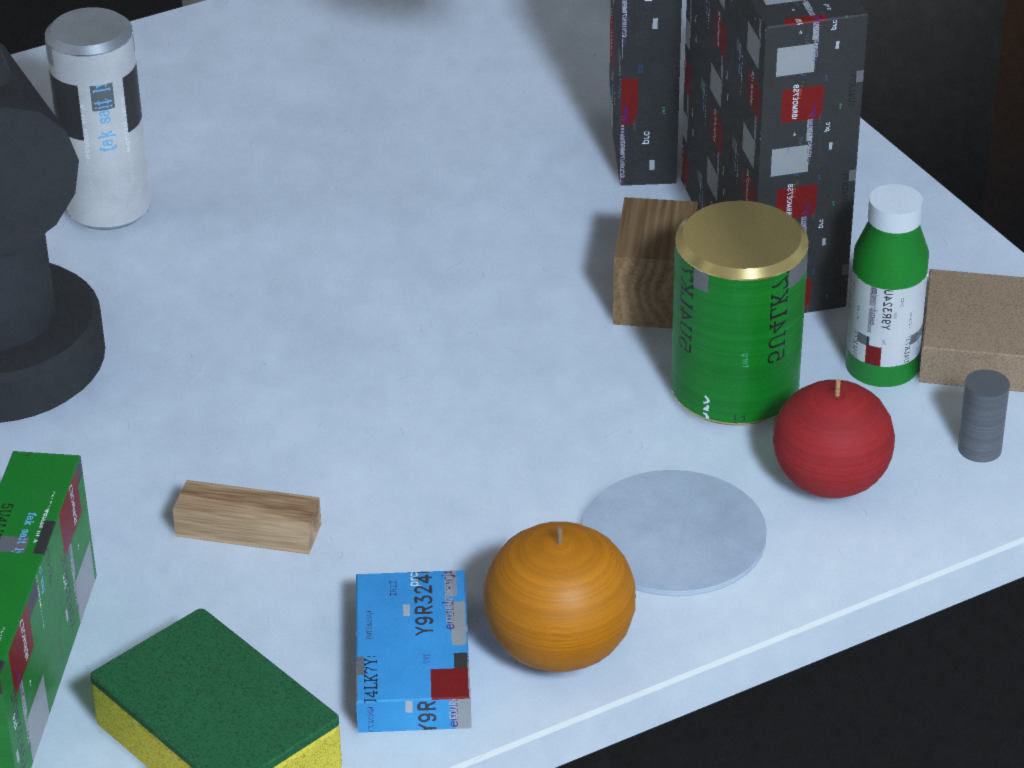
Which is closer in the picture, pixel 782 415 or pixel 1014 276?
pixel 782 415

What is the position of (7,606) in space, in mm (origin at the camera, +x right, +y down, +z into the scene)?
(-245, 108, 1394)

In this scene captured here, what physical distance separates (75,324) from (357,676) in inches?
13.05

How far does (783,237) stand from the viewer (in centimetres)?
158.9

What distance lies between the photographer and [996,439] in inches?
62.89

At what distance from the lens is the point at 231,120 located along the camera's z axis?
189.2cm

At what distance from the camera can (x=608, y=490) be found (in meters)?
1.583

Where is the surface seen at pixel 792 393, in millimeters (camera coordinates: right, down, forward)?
(160, 5, 1636)

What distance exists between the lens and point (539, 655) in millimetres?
1443

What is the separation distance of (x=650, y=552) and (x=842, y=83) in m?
0.295

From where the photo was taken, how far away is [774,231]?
1593 millimetres

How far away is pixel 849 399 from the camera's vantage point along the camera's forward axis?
1553mm

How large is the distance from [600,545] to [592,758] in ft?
4.349

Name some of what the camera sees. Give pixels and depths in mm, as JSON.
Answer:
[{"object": "block", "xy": [647, 261], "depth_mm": 1679}, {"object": "box", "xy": [779, 119], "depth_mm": 1626}]

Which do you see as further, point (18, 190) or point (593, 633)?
point (18, 190)

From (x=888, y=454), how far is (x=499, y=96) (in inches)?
18.60

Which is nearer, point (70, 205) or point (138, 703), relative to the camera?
point (138, 703)

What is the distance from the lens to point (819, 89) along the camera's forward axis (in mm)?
1620
